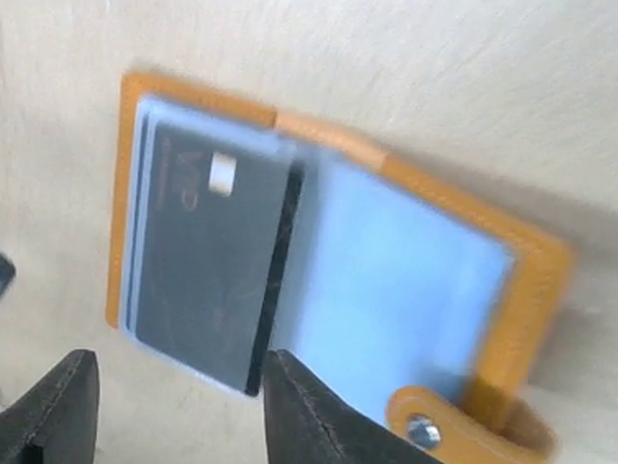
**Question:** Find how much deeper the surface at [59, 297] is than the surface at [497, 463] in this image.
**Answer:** 129 mm

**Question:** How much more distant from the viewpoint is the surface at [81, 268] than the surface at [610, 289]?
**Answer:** 96 mm

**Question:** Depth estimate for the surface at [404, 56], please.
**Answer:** 201 mm

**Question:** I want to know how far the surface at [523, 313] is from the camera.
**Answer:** 168 mm

